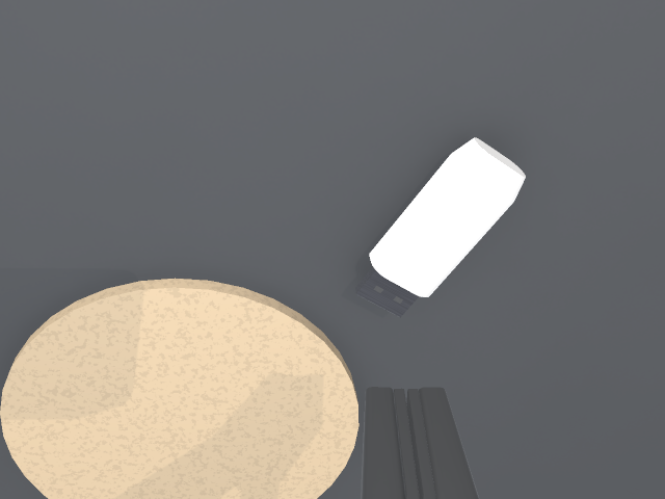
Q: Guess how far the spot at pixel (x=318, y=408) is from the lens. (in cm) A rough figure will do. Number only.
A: 20
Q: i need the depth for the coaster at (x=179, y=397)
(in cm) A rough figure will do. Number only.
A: 19
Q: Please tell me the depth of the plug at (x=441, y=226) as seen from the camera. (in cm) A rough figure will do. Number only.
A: 16
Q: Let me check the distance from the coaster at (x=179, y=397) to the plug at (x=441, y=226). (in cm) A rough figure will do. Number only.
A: 9
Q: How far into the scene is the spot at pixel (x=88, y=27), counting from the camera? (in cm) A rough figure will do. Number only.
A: 14
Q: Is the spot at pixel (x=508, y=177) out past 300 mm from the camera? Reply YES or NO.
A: NO
